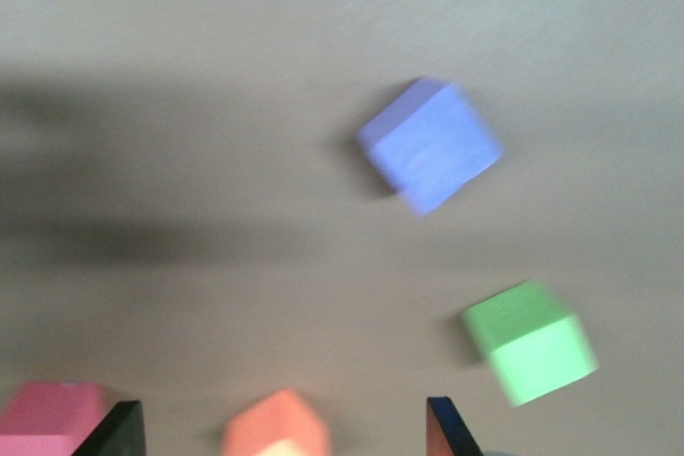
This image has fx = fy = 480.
The side of the image the pink-red block at (43, 433) must move toward to reach the orange cube at (276, 451) is the right.
the on-screen vertical direction for getting the purple block at (430, 144) to the pink-red block at (43, 433) is down
The answer for where the green cube at (530, 341) is vertically in the image relative to the orange cube at (276, 451) is up.
To line up with the gripper, the purple block at (430, 144) must be moved to the left in this image.
